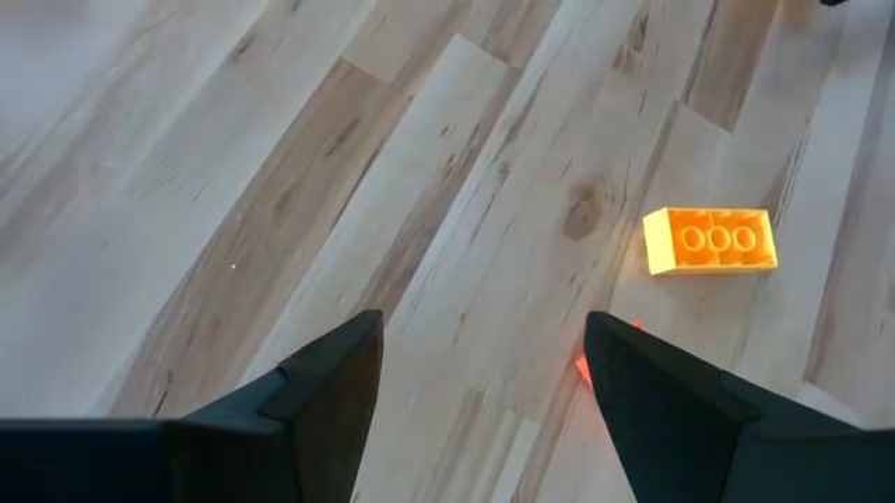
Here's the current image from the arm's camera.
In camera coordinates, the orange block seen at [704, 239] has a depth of 23.1cm.
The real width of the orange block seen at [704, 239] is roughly 3.4cm.
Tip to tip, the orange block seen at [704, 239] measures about 6.8cm.
